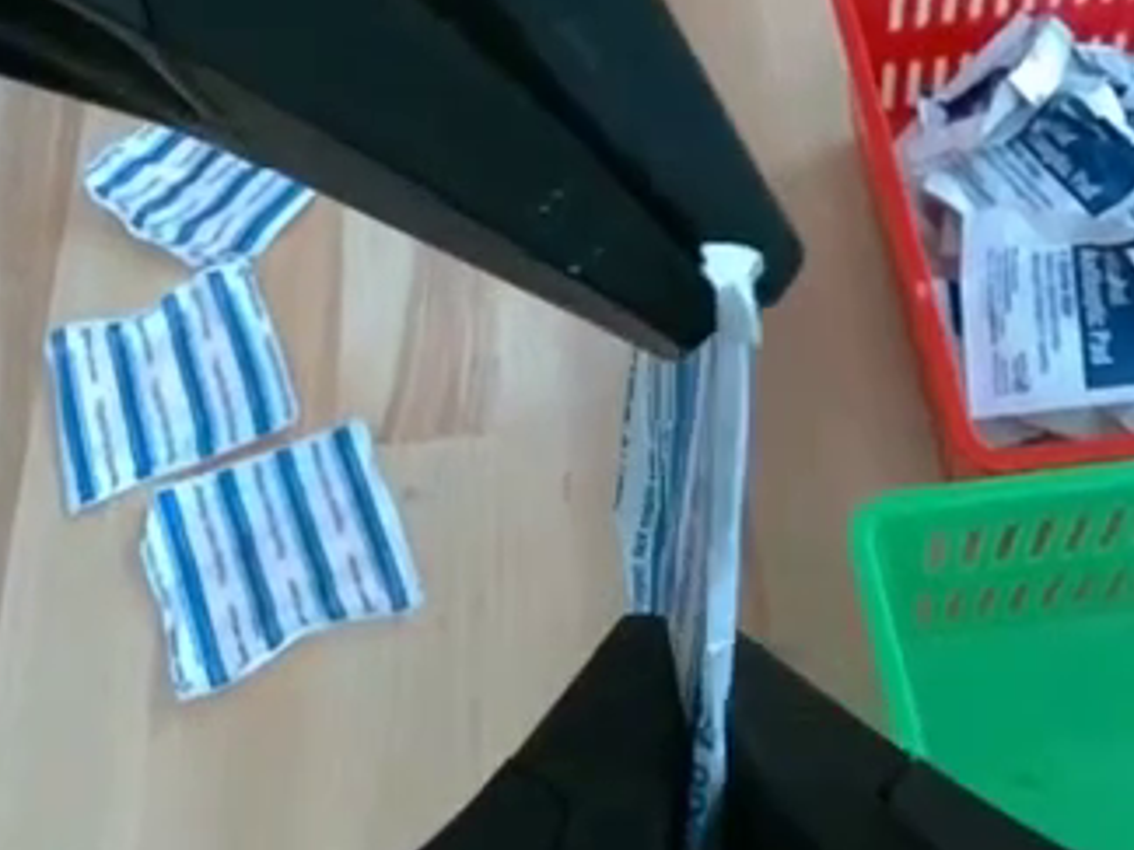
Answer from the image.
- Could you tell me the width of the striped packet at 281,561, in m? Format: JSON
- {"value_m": 0.063}
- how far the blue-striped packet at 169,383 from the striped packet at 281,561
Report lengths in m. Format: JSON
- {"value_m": 0.067}
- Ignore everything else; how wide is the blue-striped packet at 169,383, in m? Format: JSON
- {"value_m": 0.064}
